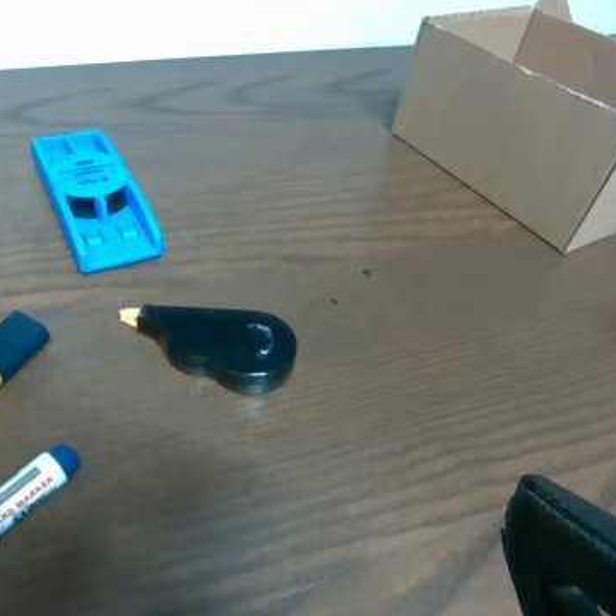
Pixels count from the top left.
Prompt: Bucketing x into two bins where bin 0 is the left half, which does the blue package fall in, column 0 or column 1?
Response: Column 0

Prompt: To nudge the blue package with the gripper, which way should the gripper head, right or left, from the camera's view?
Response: Left

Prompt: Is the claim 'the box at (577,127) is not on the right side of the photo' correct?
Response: No

